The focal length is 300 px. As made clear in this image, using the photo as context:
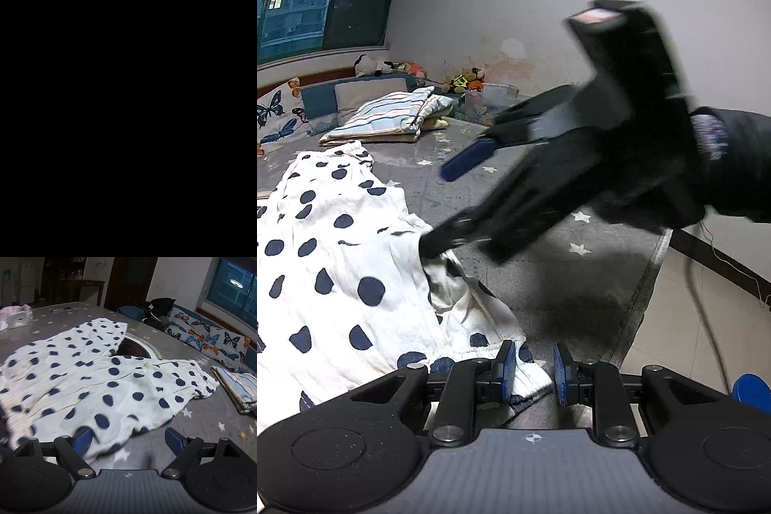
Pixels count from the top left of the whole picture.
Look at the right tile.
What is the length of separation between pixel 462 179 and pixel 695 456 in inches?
14.66

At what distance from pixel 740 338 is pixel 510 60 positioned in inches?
89.84

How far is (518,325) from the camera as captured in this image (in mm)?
180

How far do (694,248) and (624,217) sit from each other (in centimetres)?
185.7

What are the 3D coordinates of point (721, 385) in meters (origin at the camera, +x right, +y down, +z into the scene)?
(0.911, 0.558, 0.976)

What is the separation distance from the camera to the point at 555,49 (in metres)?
1.556

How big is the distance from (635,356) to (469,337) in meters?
1.101

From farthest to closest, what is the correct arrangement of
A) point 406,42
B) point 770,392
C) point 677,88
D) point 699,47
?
point 406,42 → point 699,47 → point 770,392 → point 677,88

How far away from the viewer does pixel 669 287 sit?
4.797ft

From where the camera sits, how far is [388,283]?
0.182 m

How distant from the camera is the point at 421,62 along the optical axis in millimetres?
2138

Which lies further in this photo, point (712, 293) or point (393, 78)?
point (393, 78)

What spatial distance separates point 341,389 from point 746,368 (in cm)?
161.9

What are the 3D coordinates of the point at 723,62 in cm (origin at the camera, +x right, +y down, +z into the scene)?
(111.1, -111.6, 104.9)

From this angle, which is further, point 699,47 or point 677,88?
point 699,47

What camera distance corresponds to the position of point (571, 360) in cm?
11.8

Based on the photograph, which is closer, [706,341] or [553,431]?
[553,431]

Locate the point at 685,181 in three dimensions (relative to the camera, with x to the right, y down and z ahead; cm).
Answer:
(11.8, -5.5, 17.7)

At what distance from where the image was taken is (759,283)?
1.485 metres

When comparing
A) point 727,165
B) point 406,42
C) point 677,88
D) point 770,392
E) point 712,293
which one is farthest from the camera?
point 406,42

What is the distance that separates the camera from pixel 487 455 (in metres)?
0.053

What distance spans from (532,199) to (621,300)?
135 millimetres

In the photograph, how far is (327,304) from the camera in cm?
16.8
